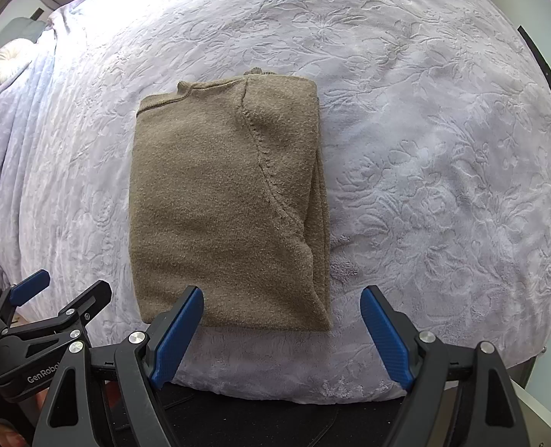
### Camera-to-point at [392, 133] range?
It's 8.1 inches away.

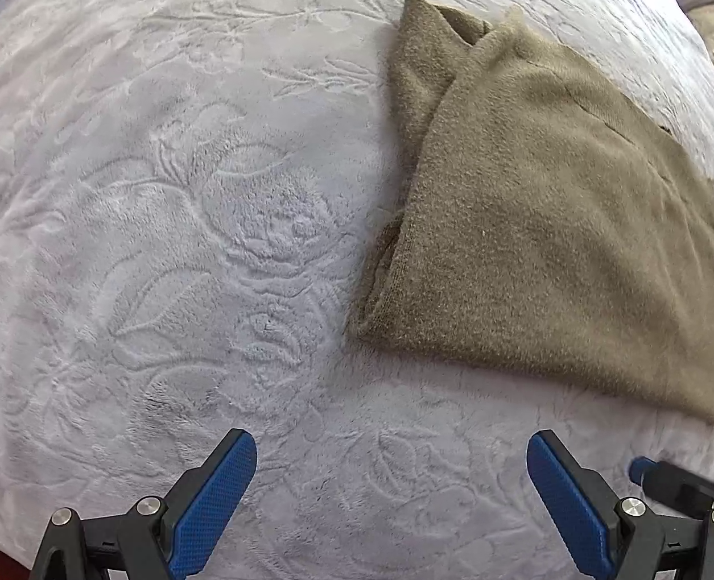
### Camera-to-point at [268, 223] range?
It's 11.7 inches away.

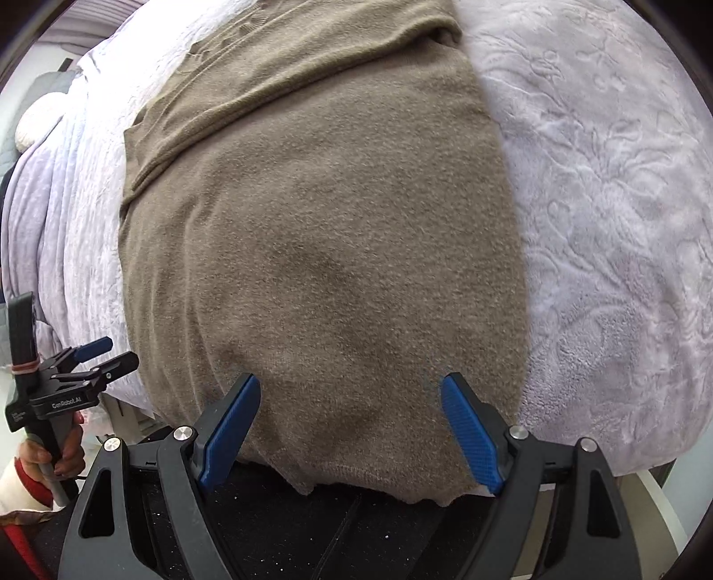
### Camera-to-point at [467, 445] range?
It's 3.2 inches away.

